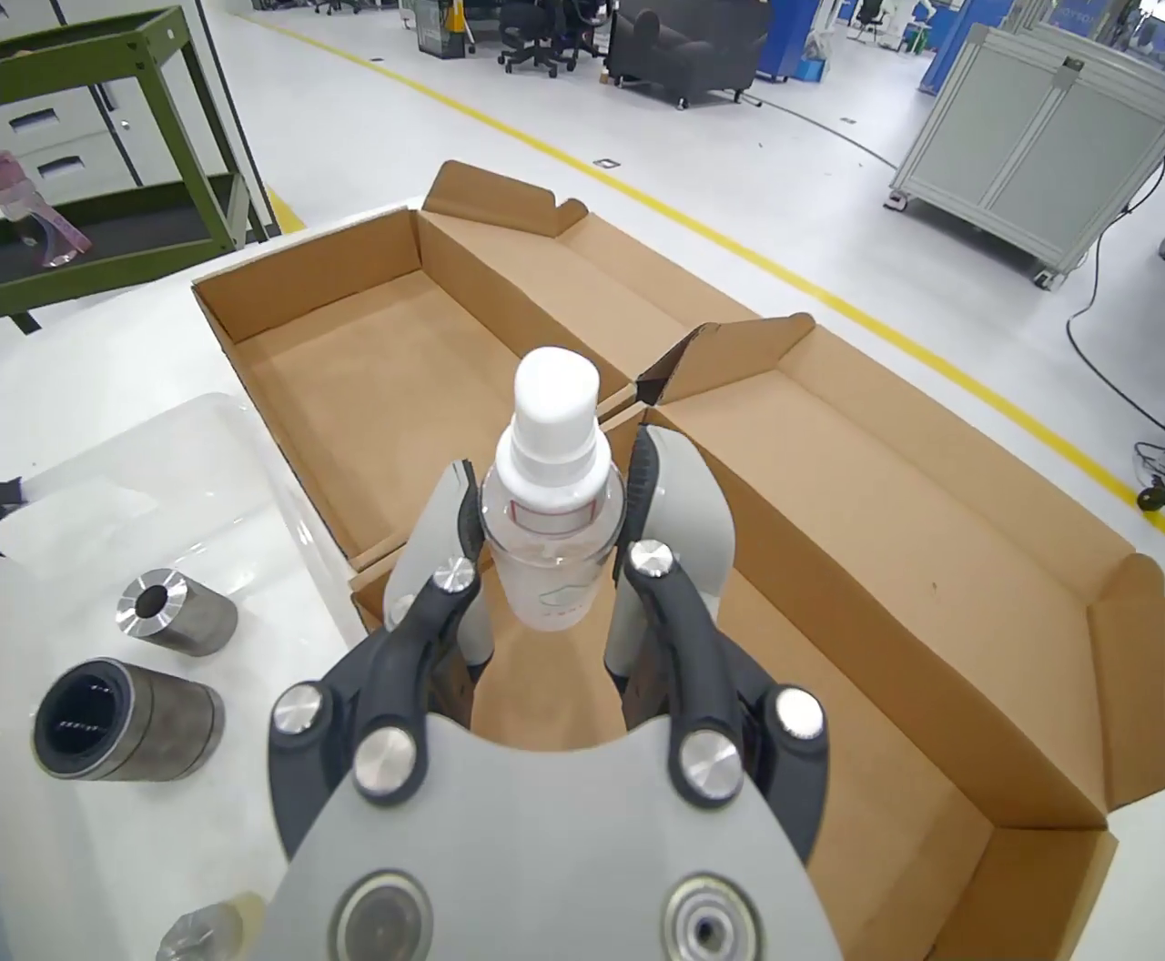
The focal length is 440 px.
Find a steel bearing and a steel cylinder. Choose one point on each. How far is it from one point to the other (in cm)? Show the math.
Steel bearing: pixel (123, 722), depth ≈ 17.3 cm
Steel cylinder: pixel (174, 612), depth ≈ 21.9 cm
Offset in the image plane ≈ 3.6 cm
Depth offset = 21.9 - 17.3 = 4.6 cm
Distance = sqrt(offset in the image plane^2 + depth offset^2) = sqrt(3.6^2 + 4.6^2) = 5.8 cm
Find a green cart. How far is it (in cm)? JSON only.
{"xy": [110, 210], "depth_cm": 87.8}
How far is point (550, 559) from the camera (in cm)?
10.7
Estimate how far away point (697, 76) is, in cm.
256.9
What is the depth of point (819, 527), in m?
0.24
